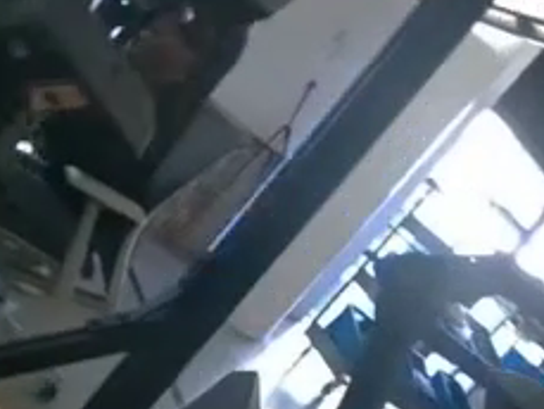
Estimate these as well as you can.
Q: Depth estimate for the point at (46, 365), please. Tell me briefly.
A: The point at (46, 365) is at a depth of 0.58 m.
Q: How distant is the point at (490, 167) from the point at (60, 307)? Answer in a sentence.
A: The point at (60, 307) and the point at (490, 167) sit about 3.43 m from each other.
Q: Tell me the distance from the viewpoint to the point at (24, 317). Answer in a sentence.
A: The point at (24, 317) has a depth from the camera of 2.54 m.
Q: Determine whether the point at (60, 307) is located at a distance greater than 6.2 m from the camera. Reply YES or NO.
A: NO.
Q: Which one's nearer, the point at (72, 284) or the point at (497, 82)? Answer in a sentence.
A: For the point at (72, 284) versus the point at (497, 82), closer to the camera is the point at (72, 284).
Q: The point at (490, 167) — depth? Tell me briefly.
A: The point at (490, 167) is at a depth of 5.14 m.
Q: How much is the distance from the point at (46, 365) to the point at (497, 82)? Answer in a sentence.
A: The distance from the point at (46, 365) to the point at (497, 82) is 4.58 m.
